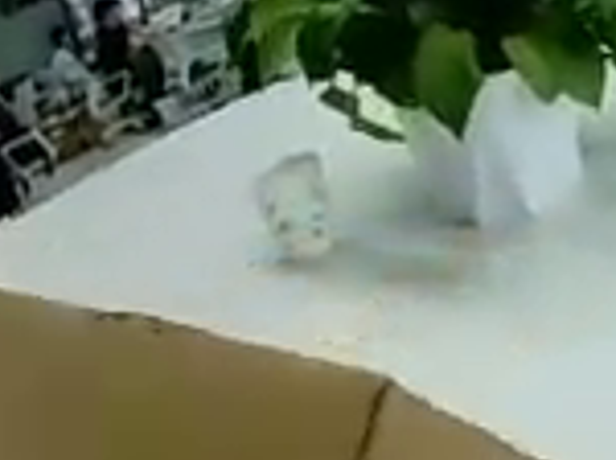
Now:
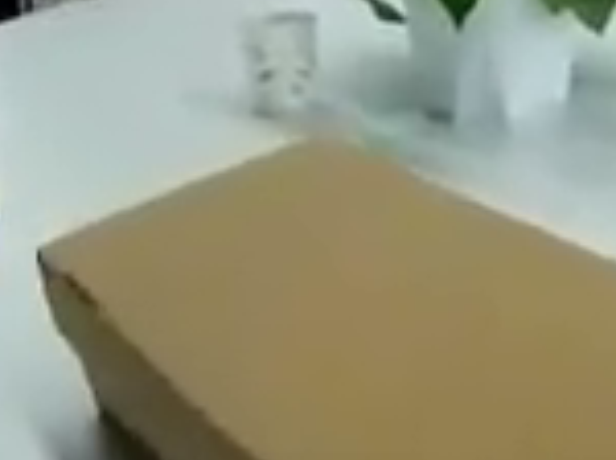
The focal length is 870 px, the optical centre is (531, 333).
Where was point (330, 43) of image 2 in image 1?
[338, 175]
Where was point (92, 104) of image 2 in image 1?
[118, 292]
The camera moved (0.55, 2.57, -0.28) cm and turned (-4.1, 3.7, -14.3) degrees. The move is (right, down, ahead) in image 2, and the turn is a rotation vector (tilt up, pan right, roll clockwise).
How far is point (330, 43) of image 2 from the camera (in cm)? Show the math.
Same point in image 1: (338, 175)
Lens distortion: too large to triangulate
Depth ≈ 98.1 cm
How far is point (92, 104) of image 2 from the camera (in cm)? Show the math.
Same point in image 1: (118, 292)
Lens distortion: too large to triangulate
Depth ≈ 81.0 cm
